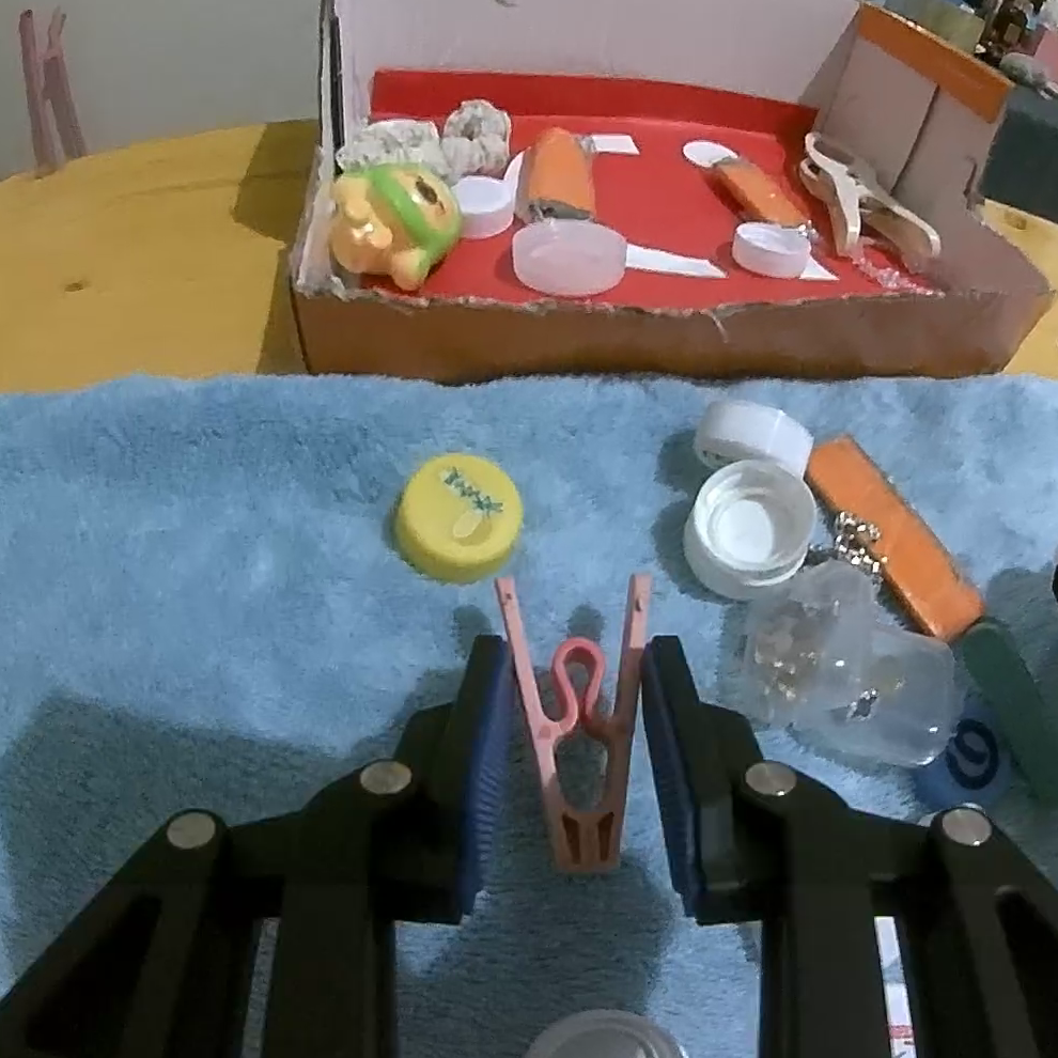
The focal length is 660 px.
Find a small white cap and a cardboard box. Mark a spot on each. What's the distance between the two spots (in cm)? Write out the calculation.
Small white cap: at (737, 430), depth ≈ 15.7 cm
Cardboard box: at (507, 0), depth ≈ 24.4 cm
Difference across the image ≈ 22.5 cm
Depth difference = 24.4 − 15.7 = 8.7 cm
Straight-line distance = √(difference across the image² + depth difference²) = √(22.5² + 8.7²) = 24.1 cm
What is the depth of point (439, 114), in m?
0.28
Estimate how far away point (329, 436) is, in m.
0.16
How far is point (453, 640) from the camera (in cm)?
14.1
